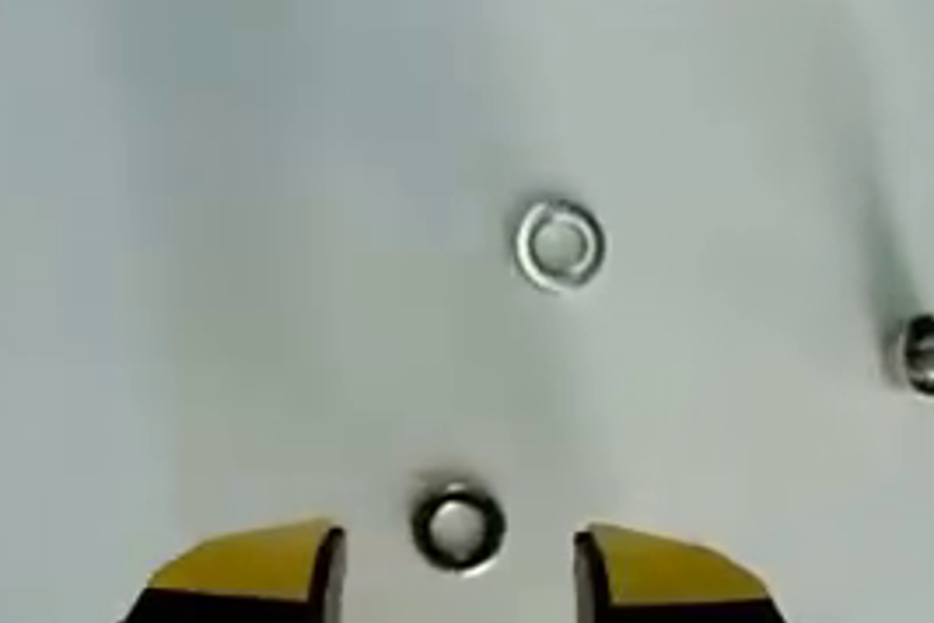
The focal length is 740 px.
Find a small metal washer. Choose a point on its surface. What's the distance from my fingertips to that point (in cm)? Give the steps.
Where the fingertips would meet: at (447, 551), depth ≈ 12.5 cm
Small metal washer: at (557, 232), depth ≈ 15.8 cm
Forward = object depth - fingertip depth = 15.8 - 12.5 = 3.3 cm
Right of the fingertips ≈ 2.4 cm
Down from the fingertips ≈ -5.7 cm
Straight-line distance = √(forward² + right² + down²) = √(3.3² + 2.4² + (-5.7)²) = 7.0 cm
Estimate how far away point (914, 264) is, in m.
0.15
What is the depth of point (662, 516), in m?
0.14
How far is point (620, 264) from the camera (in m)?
0.16
